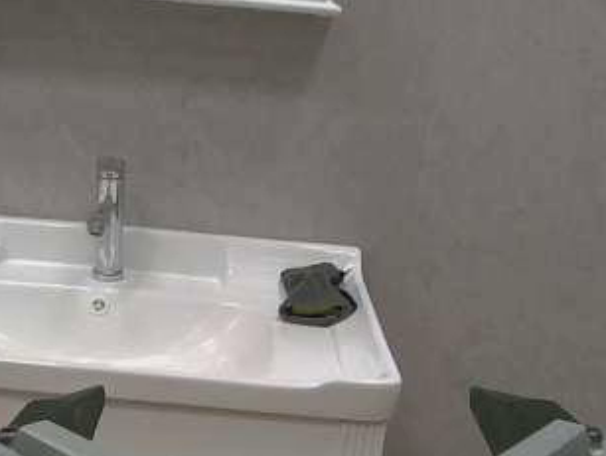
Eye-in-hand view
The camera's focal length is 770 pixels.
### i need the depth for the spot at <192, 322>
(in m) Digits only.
1.17

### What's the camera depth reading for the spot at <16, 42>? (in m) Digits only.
1.20

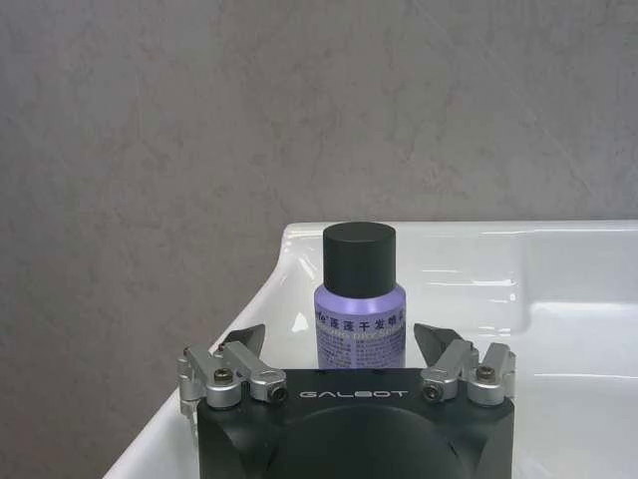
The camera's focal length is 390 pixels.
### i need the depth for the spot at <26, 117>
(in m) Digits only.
0.43

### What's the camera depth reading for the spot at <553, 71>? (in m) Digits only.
0.31

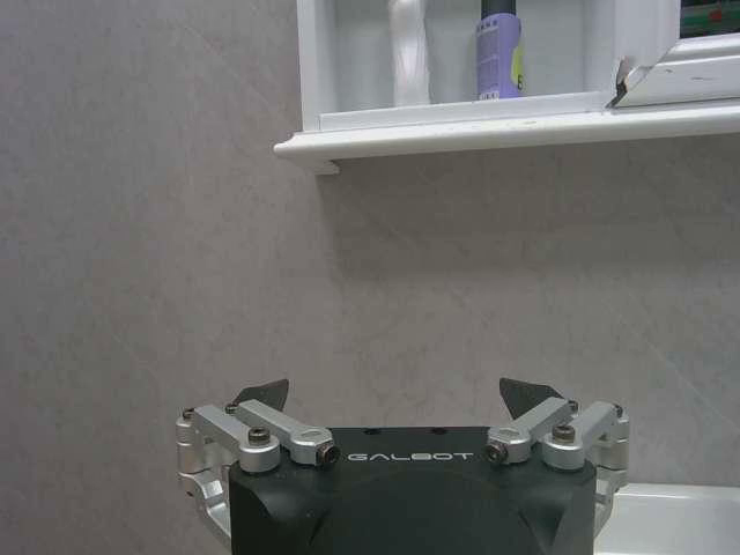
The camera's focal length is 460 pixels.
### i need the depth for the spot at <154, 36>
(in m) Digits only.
0.57

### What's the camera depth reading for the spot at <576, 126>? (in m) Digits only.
0.38

